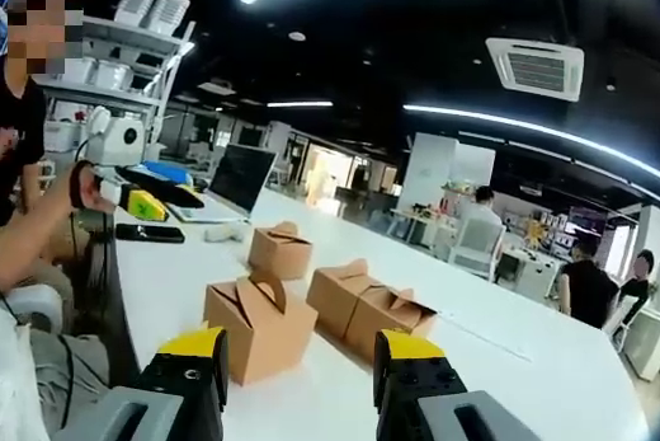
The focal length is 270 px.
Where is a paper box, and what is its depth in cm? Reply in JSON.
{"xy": [281, 253], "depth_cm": 51.7}
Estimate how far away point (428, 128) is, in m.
4.884
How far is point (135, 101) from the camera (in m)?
1.795
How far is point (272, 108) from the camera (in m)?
5.237
